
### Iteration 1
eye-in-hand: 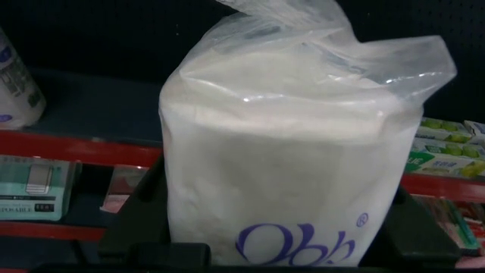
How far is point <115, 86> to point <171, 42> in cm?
13.8
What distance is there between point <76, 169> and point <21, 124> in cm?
41.3
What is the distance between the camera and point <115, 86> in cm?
44.0

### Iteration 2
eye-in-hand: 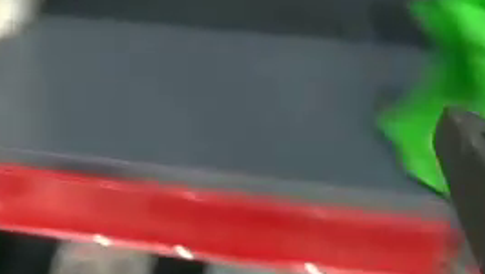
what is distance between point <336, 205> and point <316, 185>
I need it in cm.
1.5
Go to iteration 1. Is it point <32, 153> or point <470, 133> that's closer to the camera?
point <32, 153>
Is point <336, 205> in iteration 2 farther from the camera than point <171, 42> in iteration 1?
No
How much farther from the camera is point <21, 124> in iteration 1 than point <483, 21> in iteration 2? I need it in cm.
9.0
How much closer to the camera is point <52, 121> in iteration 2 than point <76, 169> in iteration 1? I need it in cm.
36.7
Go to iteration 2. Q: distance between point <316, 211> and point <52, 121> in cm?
16.0
